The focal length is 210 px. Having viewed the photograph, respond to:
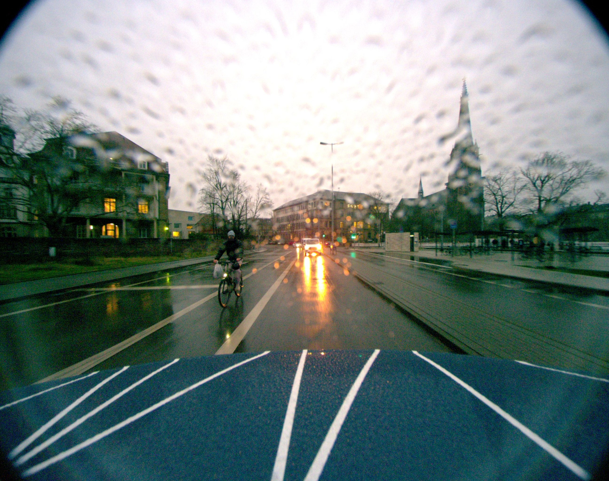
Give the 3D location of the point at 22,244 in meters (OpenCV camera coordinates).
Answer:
(-32.77, 0.18, 24.72)

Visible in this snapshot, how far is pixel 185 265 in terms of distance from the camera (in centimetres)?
1608

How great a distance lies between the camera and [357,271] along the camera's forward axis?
34.7 feet

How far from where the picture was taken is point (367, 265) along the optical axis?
14086 millimetres

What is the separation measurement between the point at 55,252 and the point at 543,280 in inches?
1711

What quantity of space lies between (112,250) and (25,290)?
26.1 metres

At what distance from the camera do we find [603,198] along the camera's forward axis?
42009 mm

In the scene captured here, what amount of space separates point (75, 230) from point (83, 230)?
10.6 ft

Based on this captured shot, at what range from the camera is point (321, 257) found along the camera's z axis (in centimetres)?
2080

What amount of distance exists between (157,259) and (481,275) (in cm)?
2330

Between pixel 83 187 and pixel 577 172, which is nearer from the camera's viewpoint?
pixel 83 187

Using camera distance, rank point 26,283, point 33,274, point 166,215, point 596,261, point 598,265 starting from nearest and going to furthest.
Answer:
1. point 26,283
2. point 33,274
3. point 598,265
4. point 596,261
5. point 166,215

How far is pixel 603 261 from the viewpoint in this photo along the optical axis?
1639 cm

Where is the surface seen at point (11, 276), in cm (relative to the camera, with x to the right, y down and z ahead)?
(-1364, 153, 992)

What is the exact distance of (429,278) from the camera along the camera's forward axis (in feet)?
30.2

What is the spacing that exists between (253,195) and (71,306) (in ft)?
144

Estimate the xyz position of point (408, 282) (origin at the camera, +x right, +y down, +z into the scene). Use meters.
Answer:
(4.05, 1.55, 8.43)

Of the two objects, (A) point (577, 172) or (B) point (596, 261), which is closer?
(B) point (596, 261)

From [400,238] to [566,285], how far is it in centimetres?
2362

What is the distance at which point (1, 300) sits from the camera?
6.83 m

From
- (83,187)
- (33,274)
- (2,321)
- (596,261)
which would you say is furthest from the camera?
(83,187)

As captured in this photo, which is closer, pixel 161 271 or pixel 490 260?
pixel 161 271

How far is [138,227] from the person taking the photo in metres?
40.8
